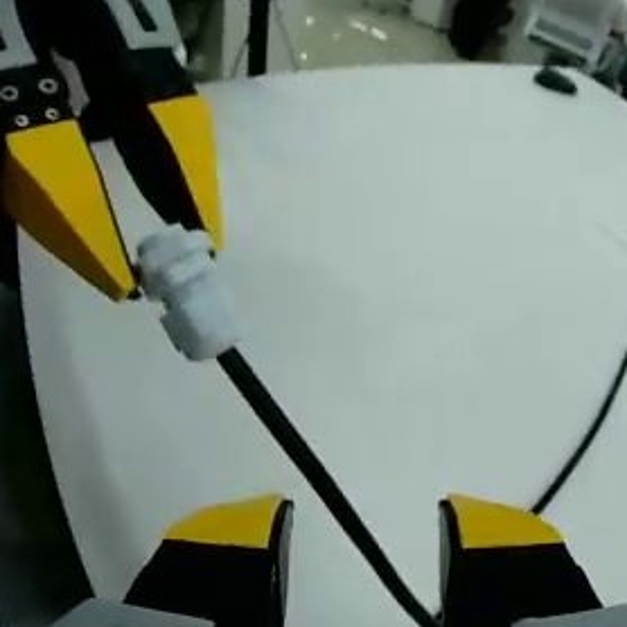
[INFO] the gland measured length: 3.4 centimeters
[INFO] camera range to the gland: 11.3 centimeters
